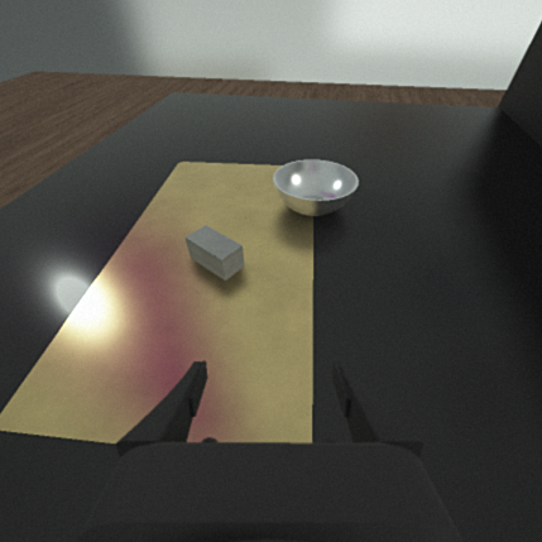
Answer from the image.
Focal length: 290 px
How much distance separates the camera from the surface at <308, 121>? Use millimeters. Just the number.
789
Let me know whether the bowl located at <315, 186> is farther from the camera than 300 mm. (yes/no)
yes
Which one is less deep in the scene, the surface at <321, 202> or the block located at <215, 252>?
block located at <215, 252>
